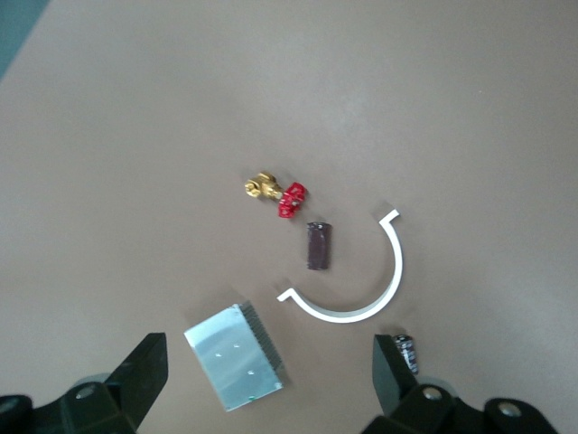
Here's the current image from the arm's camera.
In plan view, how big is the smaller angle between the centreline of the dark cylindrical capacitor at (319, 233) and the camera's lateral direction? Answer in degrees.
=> 89 deg
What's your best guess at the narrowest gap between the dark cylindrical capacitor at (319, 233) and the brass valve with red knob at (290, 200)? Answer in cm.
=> 2 centimeters
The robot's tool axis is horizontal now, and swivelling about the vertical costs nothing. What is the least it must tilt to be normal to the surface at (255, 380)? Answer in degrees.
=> 90 deg
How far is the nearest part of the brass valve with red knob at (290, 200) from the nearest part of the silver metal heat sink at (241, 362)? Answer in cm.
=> 14 centimeters
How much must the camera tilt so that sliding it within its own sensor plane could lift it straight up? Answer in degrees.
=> 74 deg
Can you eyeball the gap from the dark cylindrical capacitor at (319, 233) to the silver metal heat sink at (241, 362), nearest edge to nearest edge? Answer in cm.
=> 11 centimeters
